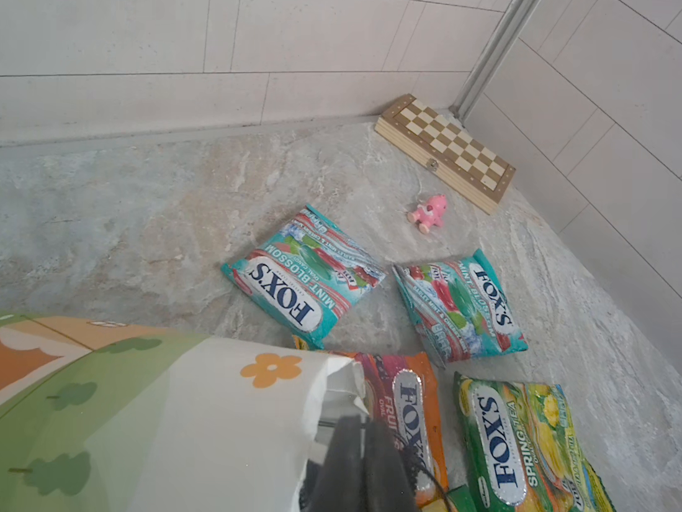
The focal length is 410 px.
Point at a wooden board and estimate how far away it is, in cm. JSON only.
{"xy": [413, 125], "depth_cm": 73.4}
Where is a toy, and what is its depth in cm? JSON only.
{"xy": [426, 216], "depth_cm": 61.3}
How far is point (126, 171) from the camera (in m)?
0.501
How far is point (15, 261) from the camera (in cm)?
39.4
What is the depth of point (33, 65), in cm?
44.6
